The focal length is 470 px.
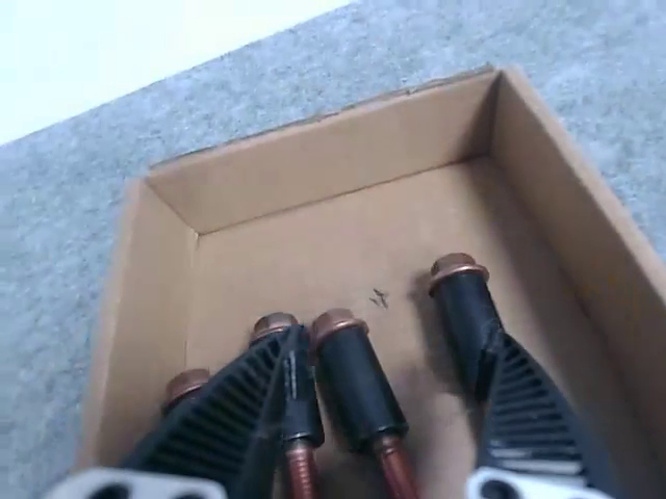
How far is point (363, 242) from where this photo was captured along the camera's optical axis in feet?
0.623

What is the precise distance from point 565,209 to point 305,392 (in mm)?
99

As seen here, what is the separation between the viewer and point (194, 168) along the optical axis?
184 mm

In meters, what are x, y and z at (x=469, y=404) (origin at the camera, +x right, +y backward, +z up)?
(0.038, -0.144, -0.047)

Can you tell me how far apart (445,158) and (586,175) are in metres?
0.072

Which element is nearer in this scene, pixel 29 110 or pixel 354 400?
pixel 354 400

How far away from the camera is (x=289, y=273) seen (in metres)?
0.189

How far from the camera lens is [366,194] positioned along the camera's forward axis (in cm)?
20.5

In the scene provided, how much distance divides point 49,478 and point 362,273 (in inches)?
5.16

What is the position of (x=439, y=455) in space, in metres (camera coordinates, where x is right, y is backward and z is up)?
(0.027, -0.137, -0.060)

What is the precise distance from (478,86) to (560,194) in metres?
0.054

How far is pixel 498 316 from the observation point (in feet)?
0.482

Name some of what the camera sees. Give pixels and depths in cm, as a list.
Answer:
- cardboard box (313, 167): 19.3 cm

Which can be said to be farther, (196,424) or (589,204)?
(589,204)

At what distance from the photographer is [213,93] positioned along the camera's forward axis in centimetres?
28.5

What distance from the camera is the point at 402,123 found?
0.603 ft

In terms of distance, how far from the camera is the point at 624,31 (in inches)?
9.19

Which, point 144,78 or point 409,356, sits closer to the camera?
point 409,356
